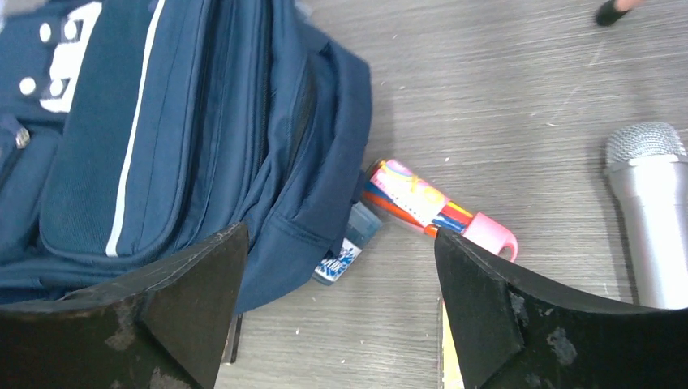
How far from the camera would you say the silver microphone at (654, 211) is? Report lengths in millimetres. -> 246 millimetres
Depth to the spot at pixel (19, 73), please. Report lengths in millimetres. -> 343 millimetres
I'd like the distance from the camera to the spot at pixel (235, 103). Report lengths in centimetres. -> 23.4 centimetres
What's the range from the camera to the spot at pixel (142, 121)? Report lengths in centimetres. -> 24.3 centimetres
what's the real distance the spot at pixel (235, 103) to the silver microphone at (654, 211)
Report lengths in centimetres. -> 30.1 centimetres
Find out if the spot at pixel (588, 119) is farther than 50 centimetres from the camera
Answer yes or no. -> no
